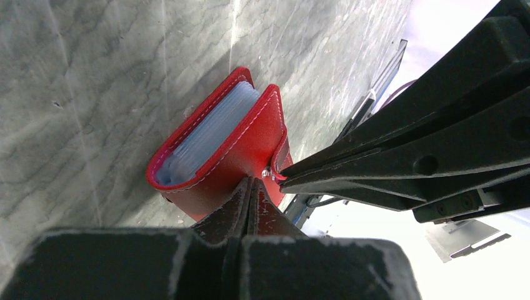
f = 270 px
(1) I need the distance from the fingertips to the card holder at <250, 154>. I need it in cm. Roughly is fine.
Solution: ~2 cm
